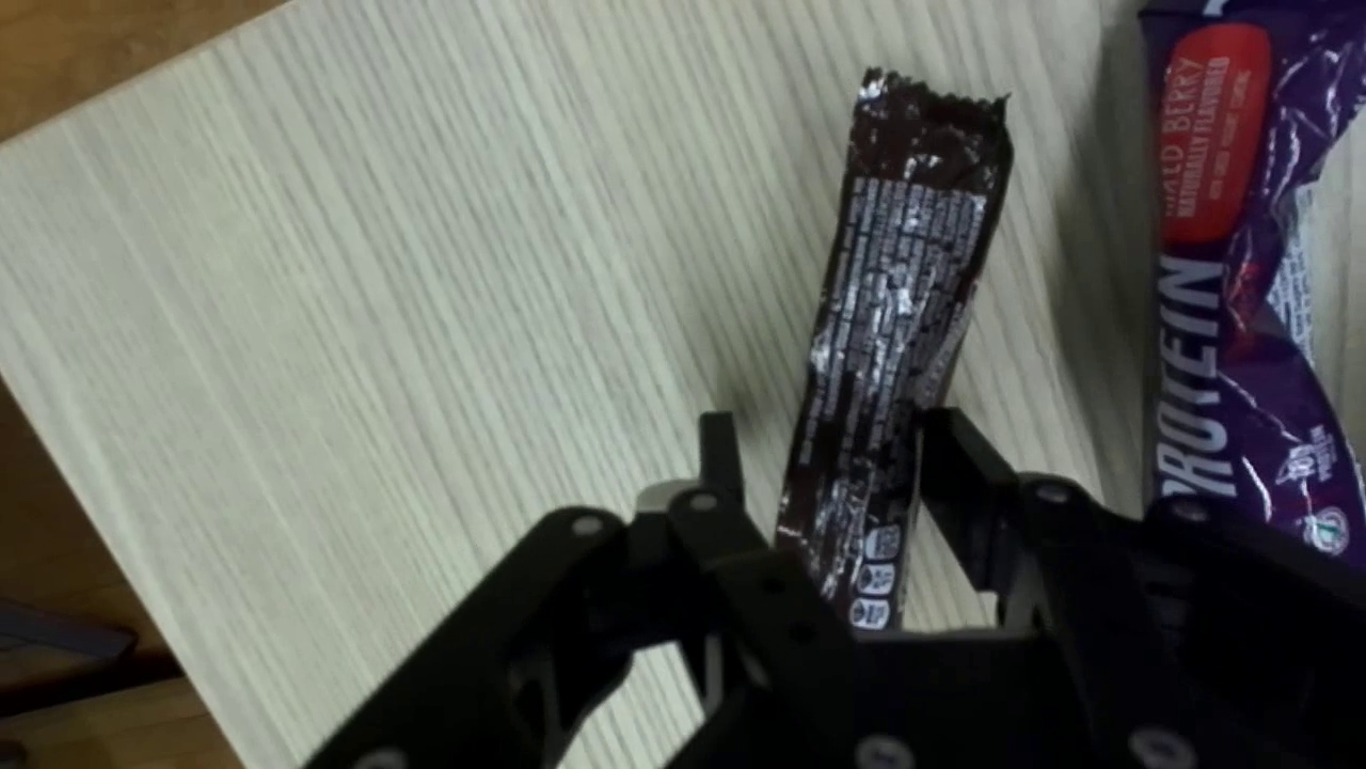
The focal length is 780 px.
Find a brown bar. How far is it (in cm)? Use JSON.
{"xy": [894, 289], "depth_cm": 15.7}
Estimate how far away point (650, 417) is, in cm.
19.0
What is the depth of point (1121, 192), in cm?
16.3
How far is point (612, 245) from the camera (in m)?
0.179
